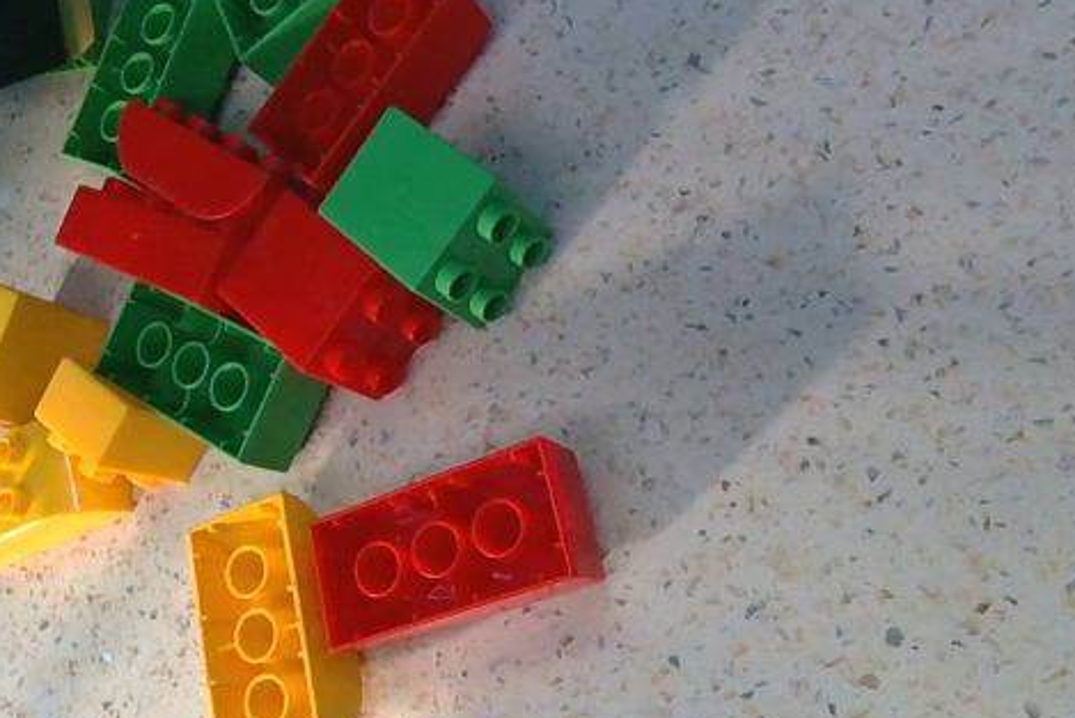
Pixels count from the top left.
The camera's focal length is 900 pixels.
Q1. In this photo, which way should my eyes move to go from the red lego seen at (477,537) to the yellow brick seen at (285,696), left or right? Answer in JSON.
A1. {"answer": "left"}

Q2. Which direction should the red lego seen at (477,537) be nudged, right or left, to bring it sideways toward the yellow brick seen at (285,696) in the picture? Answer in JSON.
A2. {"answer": "left"}

